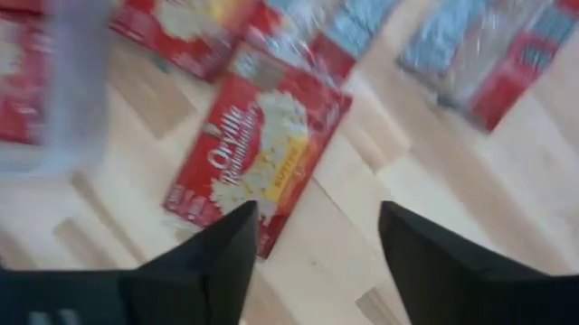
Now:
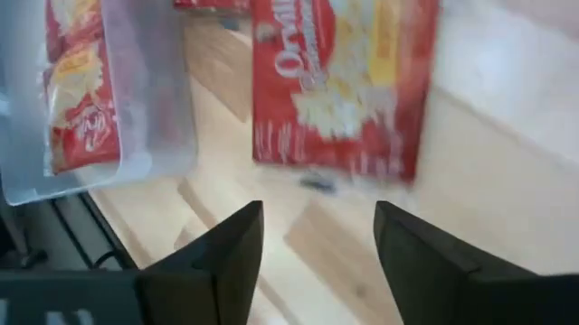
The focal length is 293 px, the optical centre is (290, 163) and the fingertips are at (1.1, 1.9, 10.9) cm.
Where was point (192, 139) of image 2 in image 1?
[103, 139]
